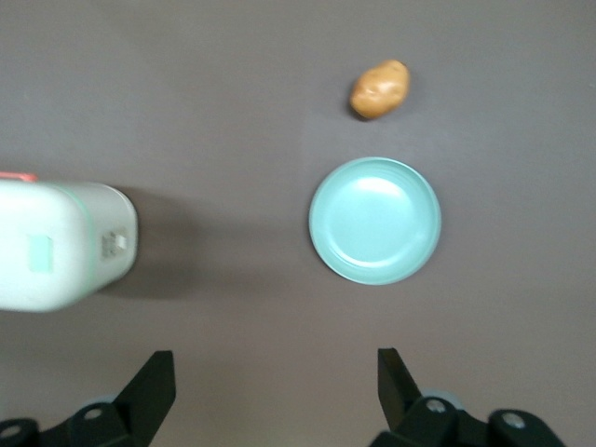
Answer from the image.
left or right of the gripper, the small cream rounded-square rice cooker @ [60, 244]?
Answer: left
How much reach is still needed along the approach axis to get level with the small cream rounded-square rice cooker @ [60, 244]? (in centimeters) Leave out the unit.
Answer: 27.2
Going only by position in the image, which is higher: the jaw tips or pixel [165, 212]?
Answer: pixel [165, 212]
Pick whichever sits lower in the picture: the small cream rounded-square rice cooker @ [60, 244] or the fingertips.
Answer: the fingertips
